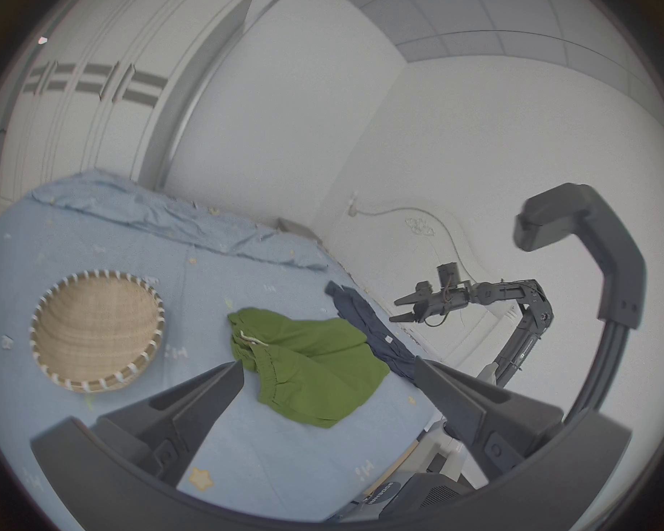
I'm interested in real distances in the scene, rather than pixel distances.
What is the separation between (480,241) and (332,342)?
89.8cm

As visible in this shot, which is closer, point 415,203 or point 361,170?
point 415,203

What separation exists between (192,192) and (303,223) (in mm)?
1167

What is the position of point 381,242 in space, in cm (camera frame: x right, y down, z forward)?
(34.3, -16.2, 127.6)

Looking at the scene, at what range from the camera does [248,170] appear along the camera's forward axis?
1495 millimetres

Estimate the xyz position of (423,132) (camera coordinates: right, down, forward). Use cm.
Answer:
(70.5, -103.0, 117.9)

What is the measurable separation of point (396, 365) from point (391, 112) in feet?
6.78

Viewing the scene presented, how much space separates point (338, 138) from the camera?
68.11 inches

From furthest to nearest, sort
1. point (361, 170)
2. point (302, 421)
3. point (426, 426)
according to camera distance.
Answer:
point (361, 170) → point (426, 426) → point (302, 421)

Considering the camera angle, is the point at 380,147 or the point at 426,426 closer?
the point at 426,426

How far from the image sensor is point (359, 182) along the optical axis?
5.305 feet

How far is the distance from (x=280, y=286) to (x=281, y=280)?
0.167 feet

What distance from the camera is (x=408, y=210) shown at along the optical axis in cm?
116.6

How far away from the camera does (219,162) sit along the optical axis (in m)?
1.33

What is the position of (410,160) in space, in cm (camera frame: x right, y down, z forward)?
(59.0, -79.2, 123.8)

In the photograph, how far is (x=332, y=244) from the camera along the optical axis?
1649 millimetres

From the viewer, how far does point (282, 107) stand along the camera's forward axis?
1.33m

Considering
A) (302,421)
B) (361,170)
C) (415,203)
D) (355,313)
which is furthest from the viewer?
(361,170)

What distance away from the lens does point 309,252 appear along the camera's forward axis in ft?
3.70

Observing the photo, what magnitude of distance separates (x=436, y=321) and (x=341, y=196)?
140.2 cm

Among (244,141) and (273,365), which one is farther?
(244,141)

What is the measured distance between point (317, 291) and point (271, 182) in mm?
1304

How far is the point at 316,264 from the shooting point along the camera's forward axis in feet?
3.62
